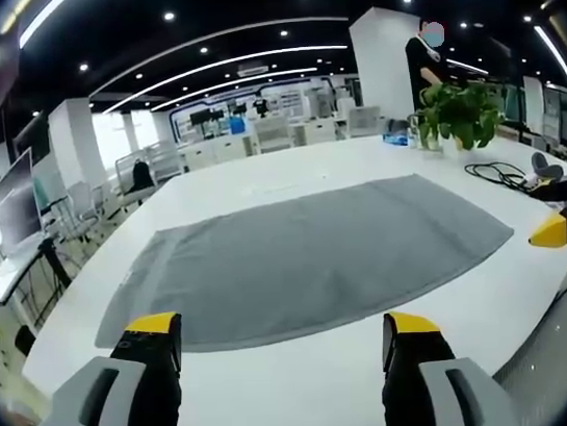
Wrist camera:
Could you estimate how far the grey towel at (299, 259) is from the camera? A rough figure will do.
319 mm.
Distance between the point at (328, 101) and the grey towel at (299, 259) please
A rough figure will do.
3656 mm.
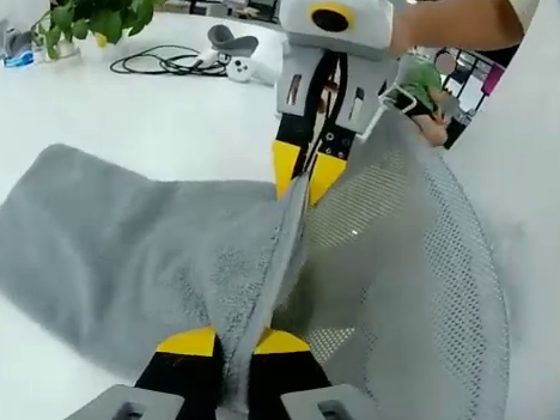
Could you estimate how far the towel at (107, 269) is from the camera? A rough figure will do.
177 mm.
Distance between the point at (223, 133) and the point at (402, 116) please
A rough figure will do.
267 mm.
